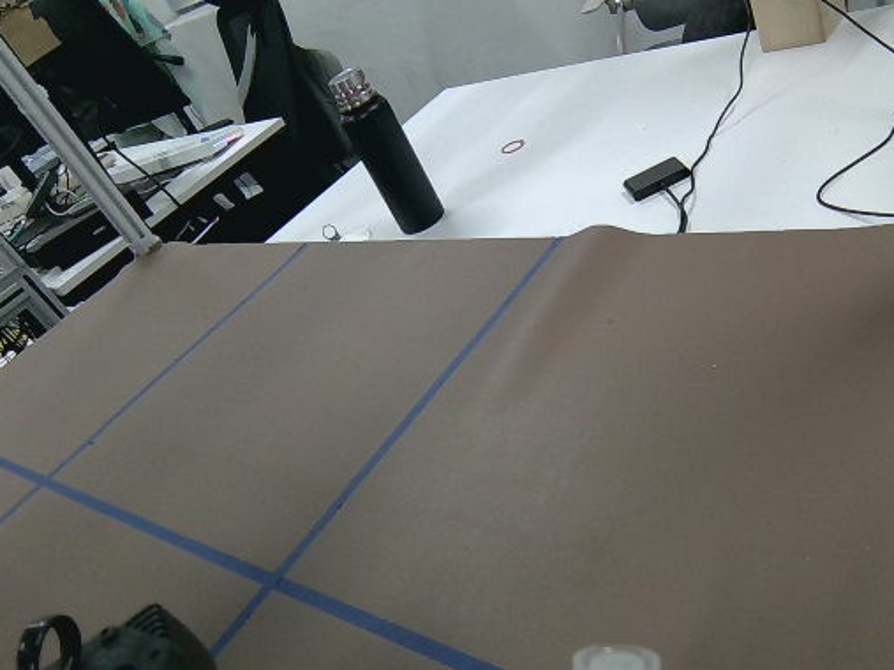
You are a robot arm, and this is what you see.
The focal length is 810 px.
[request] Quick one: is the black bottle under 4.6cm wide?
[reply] No.
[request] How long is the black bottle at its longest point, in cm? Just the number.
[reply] 23.0
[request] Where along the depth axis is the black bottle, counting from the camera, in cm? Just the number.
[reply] 108.3
